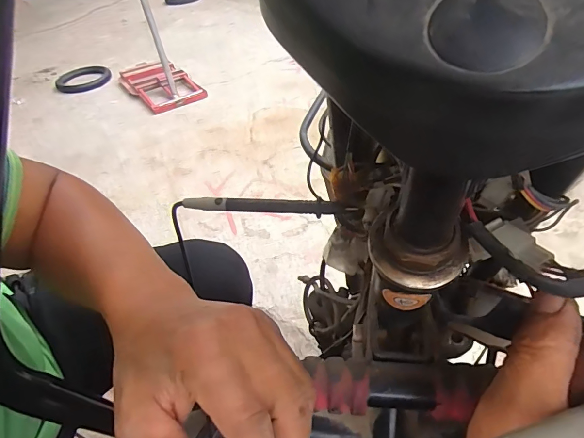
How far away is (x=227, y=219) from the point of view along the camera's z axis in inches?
50.76

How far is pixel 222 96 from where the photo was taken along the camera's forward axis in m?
2.075

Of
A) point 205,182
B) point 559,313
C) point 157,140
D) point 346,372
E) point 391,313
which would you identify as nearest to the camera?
point 559,313

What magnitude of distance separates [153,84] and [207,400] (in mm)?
2225

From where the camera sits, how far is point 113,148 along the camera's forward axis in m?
1.666

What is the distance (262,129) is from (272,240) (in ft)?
2.444

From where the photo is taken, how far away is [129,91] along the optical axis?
6.769 feet

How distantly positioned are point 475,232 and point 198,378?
138 mm

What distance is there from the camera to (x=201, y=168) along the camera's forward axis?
153.9 cm

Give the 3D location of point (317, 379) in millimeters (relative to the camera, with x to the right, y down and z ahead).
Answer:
(15, 94, 223)

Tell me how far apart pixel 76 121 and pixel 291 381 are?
7.185 ft

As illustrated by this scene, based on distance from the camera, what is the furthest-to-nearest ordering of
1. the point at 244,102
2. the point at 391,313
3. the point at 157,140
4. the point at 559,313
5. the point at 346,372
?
the point at 244,102 > the point at 157,140 > the point at 391,313 > the point at 346,372 > the point at 559,313

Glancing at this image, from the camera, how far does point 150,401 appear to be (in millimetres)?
191

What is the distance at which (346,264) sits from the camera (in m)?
0.346

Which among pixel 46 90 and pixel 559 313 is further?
pixel 46 90

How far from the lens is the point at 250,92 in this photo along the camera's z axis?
2.068m

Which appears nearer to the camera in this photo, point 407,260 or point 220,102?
point 407,260

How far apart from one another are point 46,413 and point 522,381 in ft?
1.225

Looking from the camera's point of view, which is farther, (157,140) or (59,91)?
(59,91)

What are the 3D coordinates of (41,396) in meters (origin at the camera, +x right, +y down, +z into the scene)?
(-0.217, 0.153, 0.333)

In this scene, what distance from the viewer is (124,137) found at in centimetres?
170.9

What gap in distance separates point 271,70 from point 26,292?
198.0 centimetres

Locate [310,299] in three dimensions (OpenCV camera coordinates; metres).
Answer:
(0.022, 0.093, 0.444)
